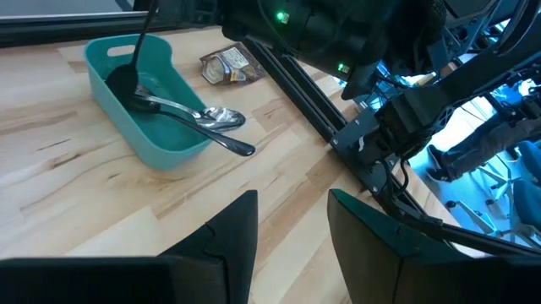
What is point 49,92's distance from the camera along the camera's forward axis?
29.2cm

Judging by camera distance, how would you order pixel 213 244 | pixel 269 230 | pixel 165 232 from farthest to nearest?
pixel 269 230 → pixel 165 232 → pixel 213 244

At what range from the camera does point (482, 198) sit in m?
2.734

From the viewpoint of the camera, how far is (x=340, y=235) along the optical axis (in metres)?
0.092

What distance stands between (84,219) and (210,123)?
0.497ft

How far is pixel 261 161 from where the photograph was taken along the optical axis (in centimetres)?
40.1

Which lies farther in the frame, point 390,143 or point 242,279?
point 390,143

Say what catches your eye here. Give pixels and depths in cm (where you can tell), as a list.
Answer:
- teal bin (144, 100): 31.4 cm
- handle (138, 49)
- black utensil (127, 80): 31.2 cm

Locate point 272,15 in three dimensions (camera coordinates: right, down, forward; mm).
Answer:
(0, -109, 213)

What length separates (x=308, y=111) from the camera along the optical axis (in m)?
0.507

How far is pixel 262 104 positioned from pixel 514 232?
98.40 inches

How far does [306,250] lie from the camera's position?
0.364m

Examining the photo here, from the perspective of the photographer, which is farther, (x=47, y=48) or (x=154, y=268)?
(x=47, y=48)

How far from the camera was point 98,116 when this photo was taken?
0.307 metres

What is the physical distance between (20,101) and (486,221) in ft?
10.254

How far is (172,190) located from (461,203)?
108.37 inches

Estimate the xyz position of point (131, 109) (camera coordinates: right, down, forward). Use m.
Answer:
(-0.162, -0.052, 0.313)

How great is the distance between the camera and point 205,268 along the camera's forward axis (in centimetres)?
4.5
